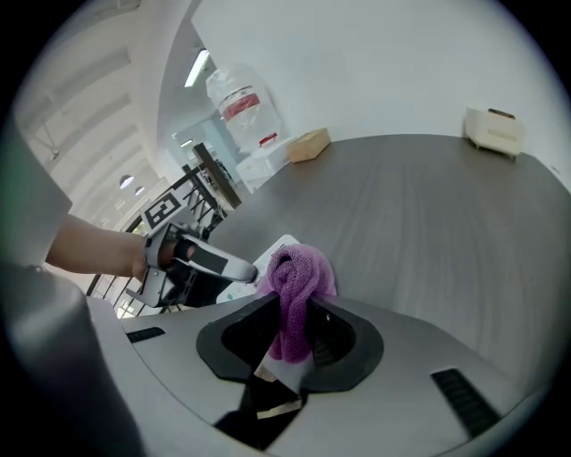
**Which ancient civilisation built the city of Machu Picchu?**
The Inca civilisation

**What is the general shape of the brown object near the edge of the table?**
The brown object is shaped like a rectangular block.

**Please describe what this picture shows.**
The picture shows a wide-angle view from a gripper holding a purple cloth at a grey table, with another gripping device held by a hand on the left and several objects along the table's far edge.

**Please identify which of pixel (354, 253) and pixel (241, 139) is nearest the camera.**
pixel (354, 253)

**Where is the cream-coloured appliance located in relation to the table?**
The cream-coloured appliance is on the table, near its far edge.

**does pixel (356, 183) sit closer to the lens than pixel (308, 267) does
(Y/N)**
N

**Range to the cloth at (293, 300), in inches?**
3.6 inches

